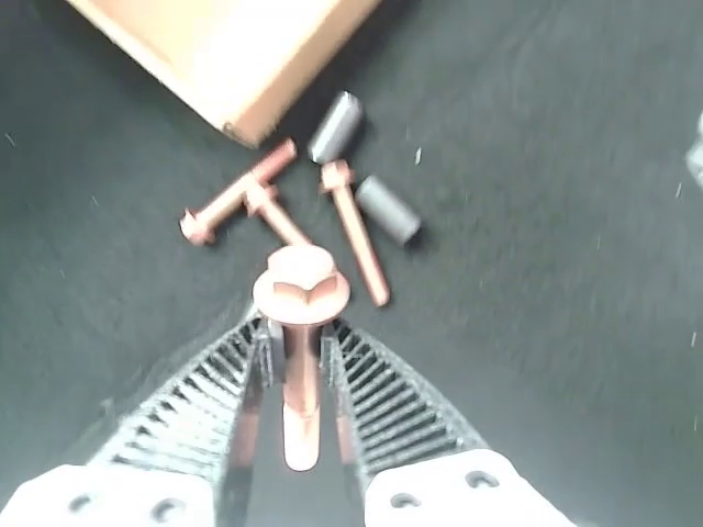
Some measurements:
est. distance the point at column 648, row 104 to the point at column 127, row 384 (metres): 0.308
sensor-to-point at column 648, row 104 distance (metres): 0.240
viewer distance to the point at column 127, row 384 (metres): 0.280
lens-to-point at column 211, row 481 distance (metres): 0.075
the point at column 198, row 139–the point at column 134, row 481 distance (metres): 0.231
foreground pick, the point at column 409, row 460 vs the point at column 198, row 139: point at column 409, row 460
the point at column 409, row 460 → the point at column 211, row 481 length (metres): 0.030
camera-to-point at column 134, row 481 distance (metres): 0.071
